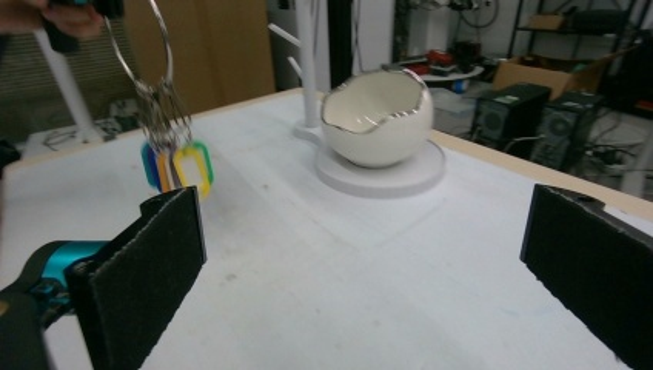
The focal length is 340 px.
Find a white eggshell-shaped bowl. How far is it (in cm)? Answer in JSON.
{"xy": [378, 110], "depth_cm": 44.7}
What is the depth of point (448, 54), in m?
2.952
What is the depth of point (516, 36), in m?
2.912
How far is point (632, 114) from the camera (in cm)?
209.4
